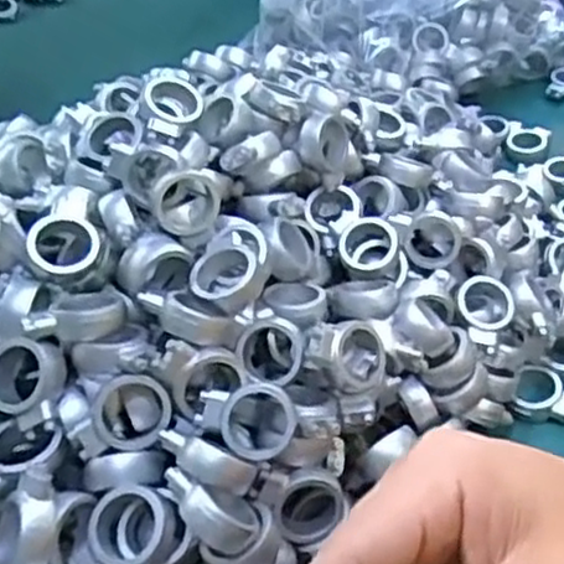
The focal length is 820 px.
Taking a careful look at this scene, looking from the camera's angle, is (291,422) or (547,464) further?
(291,422)

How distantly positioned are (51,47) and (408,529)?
643mm

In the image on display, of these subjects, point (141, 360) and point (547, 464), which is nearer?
point (547, 464)

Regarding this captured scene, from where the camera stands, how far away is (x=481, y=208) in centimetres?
37.0

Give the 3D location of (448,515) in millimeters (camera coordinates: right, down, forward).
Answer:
(44, 61, 218)

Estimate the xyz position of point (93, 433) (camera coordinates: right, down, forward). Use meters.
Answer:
(-0.062, 0.050, 0.293)

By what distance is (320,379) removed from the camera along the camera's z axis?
317 mm

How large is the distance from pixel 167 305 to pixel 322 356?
58mm

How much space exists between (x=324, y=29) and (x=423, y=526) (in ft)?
1.385

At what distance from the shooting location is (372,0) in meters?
0.551

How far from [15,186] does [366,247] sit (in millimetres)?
149

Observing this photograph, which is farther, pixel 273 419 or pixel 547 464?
pixel 273 419

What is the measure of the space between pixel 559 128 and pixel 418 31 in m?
0.120

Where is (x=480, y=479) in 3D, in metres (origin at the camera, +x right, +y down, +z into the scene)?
(0.054, 0.053, 0.221)

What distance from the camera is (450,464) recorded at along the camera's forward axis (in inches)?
8.86

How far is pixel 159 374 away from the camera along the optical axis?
0.961 feet

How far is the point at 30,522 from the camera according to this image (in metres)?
0.269

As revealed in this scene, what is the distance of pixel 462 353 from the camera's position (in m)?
0.333

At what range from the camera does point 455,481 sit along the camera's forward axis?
0.220m

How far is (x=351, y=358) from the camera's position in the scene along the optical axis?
316mm

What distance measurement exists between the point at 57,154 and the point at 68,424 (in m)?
0.117
